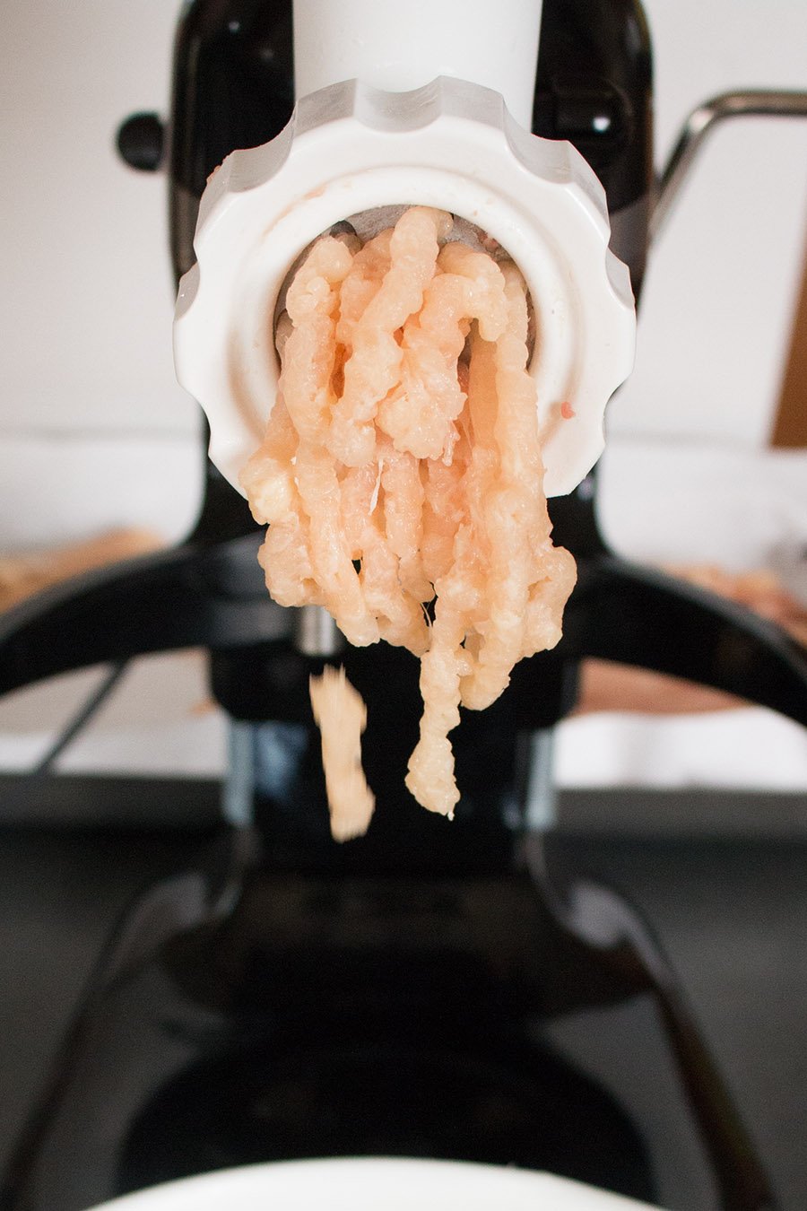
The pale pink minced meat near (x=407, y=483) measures 5 cm across.
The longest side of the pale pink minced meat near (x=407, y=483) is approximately 11 cm.
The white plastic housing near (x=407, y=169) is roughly 7 cm across.
